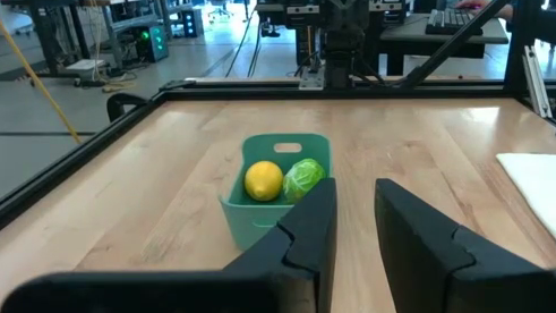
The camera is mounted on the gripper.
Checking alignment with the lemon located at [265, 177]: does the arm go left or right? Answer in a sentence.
With respect to the fingers, the lemon located at [265, 177] is located on the left.
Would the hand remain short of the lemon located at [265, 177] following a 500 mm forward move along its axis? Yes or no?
No
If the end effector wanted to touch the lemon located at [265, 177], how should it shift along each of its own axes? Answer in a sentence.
Measured from the fingertips in gripper coordinates, the lemon located at [265, 177] lies 73 mm to the left, 120 mm down and 253 mm forward.
